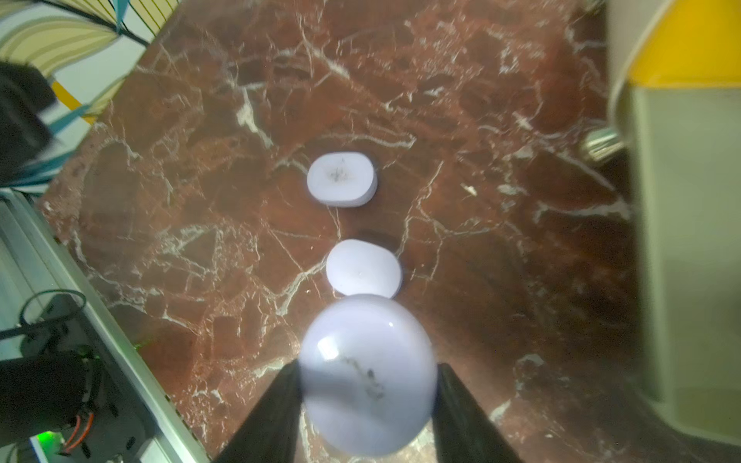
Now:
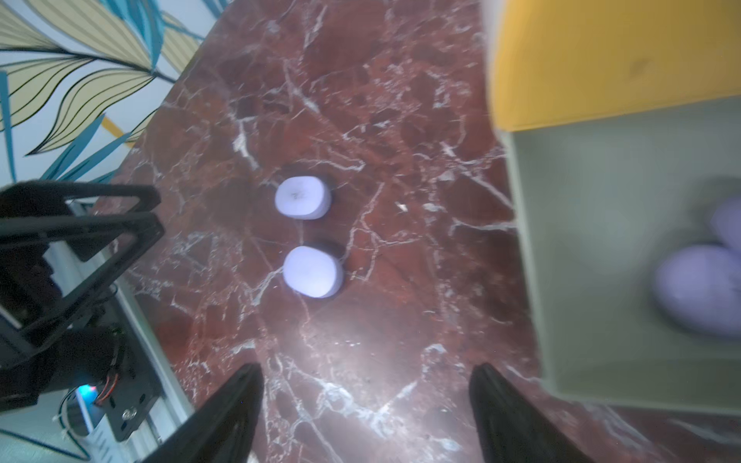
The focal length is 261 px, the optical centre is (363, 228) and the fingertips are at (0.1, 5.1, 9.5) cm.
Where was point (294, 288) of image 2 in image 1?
[339, 292]
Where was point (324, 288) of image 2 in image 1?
[385, 290]
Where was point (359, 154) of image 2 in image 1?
[408, 128]
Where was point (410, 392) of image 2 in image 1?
[502, 414]
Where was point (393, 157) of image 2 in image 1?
[452, 131]
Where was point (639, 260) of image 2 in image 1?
out of view
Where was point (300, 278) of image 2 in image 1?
[351, 278]
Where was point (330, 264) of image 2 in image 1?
[390, 259]
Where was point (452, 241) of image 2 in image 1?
[540, 230]
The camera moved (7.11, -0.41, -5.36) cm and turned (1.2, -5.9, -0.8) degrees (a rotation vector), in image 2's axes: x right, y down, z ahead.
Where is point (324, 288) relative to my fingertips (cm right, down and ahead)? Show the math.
Same point in image 1: (385, 290)
Lens distortion: small
With the camera's turn undone = (385, 290) rotated by (-1.2, 5.9, 0.8) degrees = (412, 297)
Shift in x = 412 − 324 = 88 px
Pixels from centre = 412 − 363 = 49 px
Depth = (focal length × move right − pixels from centre × move ahead) ÷ shift = (261 × 7.11 − 49 × (-5.36)) ÷ 88 = (1855.71 − (-262.64)) ÷ 88 = 2118.35 ÷ 88 = 24.1 cm
Right of the camera ≈ -3.6 cm
Down from the camera ≈ 5.2 cm
From the fingertips = (right, down, depth) − fingertips = (-3.6, 5.2, 24.1) − (0.1, 5.1, 9.5) = (-3.7, 0.1, 14.6) cm
Would closing now pinch that exact spot? no
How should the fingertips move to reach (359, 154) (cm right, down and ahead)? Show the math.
Same point in image 1: (408, 128)
Lens distortion: small
With the camera's turn undone = (408, 128) rotated by (-1.2, 5.9, 0.8) degrees = (437, 133)
Shift in x = 437 − 359 = 78 px
Pixels from centre = 437 − 363 = 74 px
Depth = (focal length × move right − pixels from centre × move ahead) ÷ shift = (261 × 7.11 − 74 × (-5.36)) ÷ 78 = (1855.71 − (-396.64)) ÷ 78 = 2252.35 ÷ 78 = 28.9 cm
Right of the camera ≈ -0.4 cm
Down from the camera ≈ -7.6 cm
From the fingertips = (right, down, depth) − fingertips = (-0.4, -7.6, 28.9) − (0.1, 5.1, 9.5) = (-0.5, -12.7, 19.4) cm
Would closing now pinch that exact spot? no
